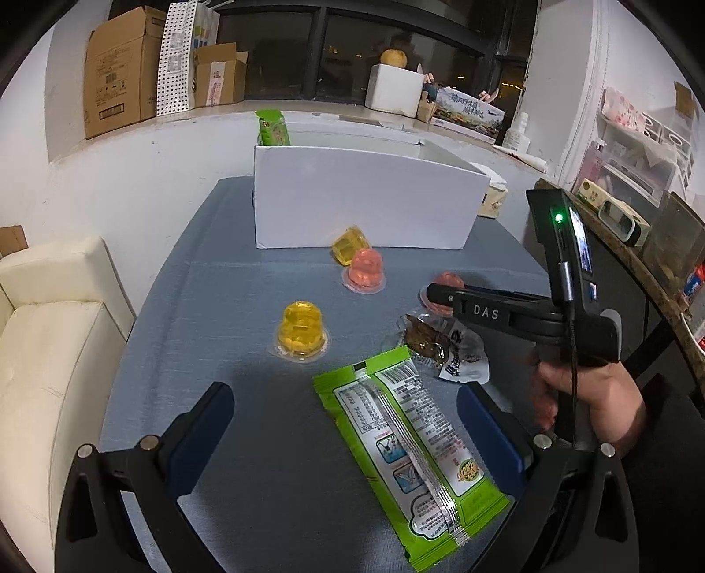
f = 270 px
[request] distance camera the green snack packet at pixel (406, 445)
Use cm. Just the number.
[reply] 15.2
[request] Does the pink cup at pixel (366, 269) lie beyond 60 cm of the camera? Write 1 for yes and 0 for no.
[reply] 0
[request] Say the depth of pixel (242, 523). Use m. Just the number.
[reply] 0.112
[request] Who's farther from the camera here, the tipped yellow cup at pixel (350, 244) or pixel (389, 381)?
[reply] tipped yellow cup at pixel (350, 244)
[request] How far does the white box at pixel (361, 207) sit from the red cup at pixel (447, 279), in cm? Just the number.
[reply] 12.1
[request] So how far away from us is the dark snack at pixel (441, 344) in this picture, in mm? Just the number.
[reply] 220
